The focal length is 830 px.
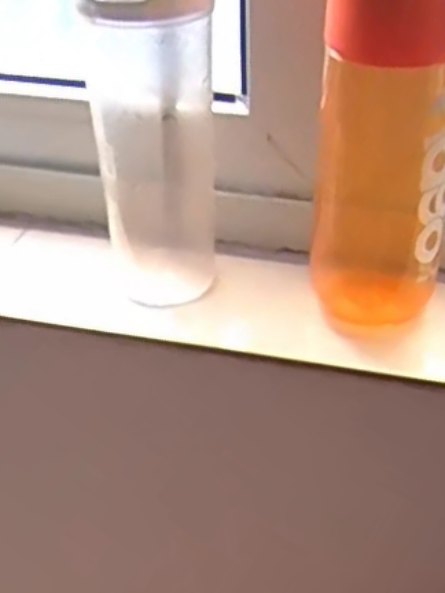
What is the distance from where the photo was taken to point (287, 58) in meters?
0.521

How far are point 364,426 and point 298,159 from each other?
0.166 m

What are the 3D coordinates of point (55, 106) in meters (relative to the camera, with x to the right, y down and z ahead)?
(-0.104, -0.119, 0.534)

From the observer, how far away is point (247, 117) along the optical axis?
50.9cm

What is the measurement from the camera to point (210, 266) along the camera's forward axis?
0.509 metres

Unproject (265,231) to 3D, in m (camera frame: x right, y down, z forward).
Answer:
(0.028, -0.041, 0.528)

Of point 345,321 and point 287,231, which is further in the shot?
point 287,231

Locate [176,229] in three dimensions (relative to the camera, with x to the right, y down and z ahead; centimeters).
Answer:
(-2.8, -4.0, 51.0)

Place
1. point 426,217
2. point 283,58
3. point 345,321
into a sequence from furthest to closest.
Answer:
point 283,58, point 345,321, point 426,217

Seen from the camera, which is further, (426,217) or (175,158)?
(175,158)

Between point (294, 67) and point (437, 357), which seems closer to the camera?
point (437, 357)

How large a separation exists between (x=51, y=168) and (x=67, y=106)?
46 millimetres

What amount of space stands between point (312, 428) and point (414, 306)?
99 mm

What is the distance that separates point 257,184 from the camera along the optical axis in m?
0.532

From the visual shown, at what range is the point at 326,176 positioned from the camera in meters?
0.468

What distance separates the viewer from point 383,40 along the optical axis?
36.7 cm

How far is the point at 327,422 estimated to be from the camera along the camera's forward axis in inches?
19.55

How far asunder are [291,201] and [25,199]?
185mm

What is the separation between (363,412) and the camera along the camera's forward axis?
0.479 metres

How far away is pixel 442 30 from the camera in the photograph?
36.4 centimetres

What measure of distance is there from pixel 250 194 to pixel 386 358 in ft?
0.514

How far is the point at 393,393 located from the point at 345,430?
5.2 cm

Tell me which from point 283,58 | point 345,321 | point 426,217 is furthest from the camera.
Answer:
point 283,58
